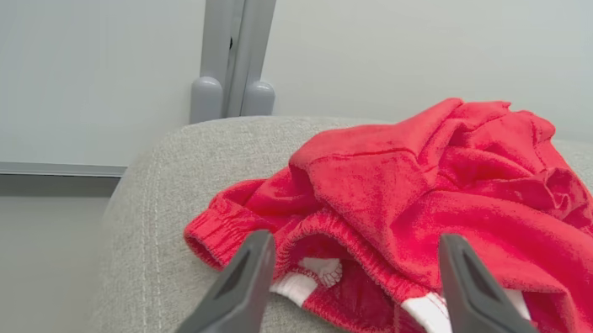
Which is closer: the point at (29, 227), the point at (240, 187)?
point at (240, 187)
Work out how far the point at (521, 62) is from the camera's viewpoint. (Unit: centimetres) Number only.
66.8
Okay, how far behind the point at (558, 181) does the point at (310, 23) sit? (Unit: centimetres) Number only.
37.4
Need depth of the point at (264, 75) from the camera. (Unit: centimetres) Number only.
59.0
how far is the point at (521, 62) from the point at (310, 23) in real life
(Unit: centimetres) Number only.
37.1
